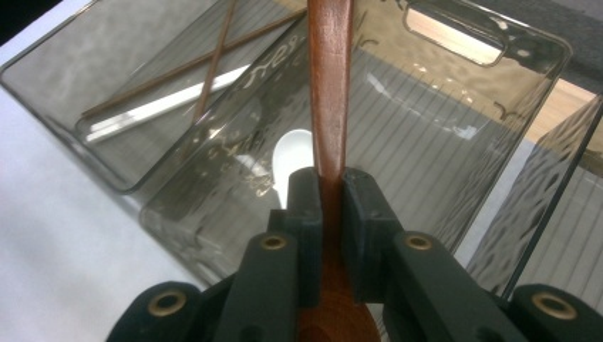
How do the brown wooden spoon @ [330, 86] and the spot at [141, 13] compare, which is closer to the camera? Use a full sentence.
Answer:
In the comparison between the brown wooden spoon @ [330, 86] and the spot at [141, 13], the closer to the camera is the brown wooden spoon @ [330, 86].
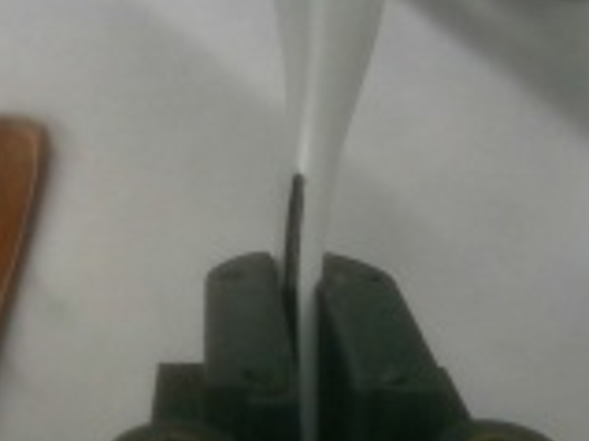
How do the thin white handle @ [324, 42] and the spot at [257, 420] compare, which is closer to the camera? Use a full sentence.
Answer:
In the comparison between the thin white handle @ [324, 42] and the spot at [257, 420], the closer to the camera is the spot at [257, 420].
